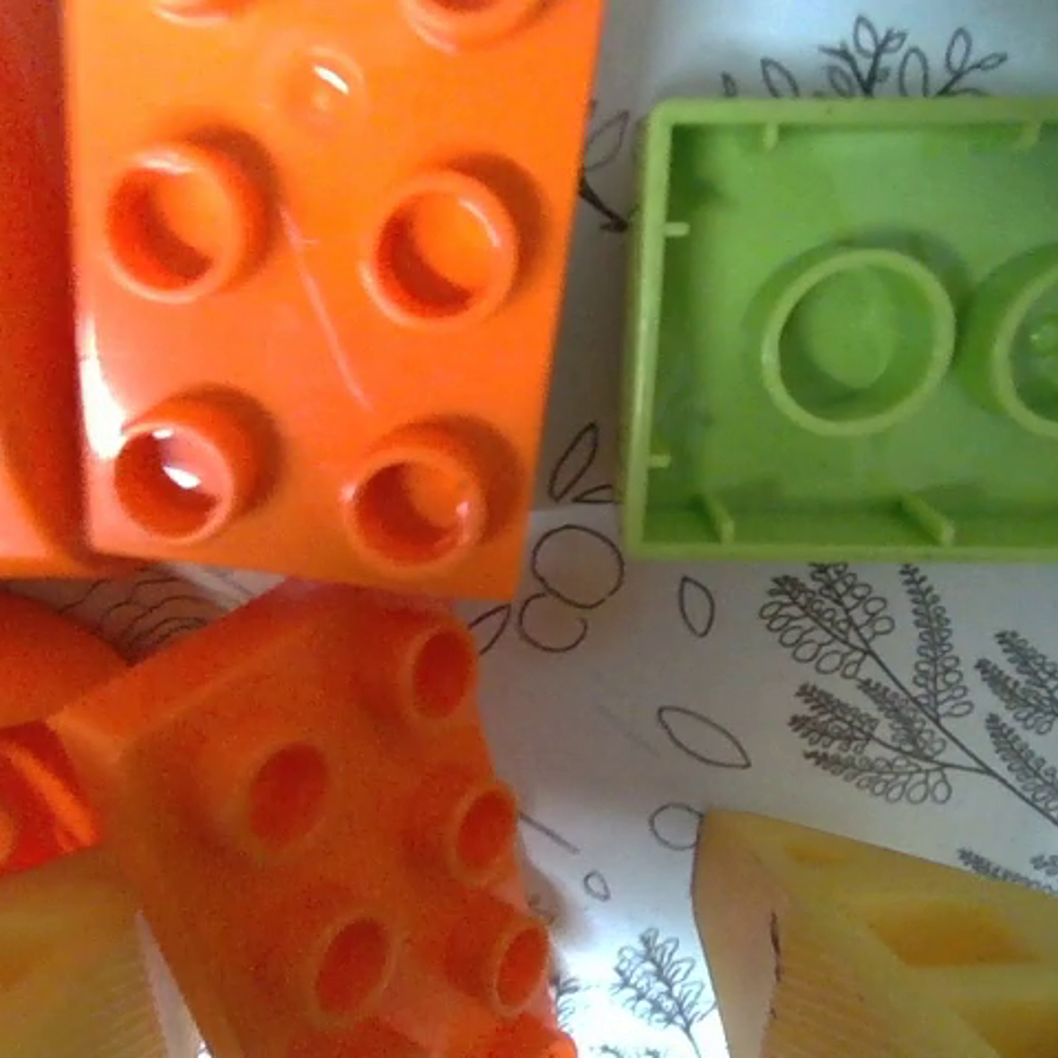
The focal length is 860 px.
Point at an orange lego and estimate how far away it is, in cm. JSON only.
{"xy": [322, 197], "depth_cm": 5.2}
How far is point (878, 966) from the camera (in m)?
0.06
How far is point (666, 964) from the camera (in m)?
0.10
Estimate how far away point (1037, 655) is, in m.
0.08
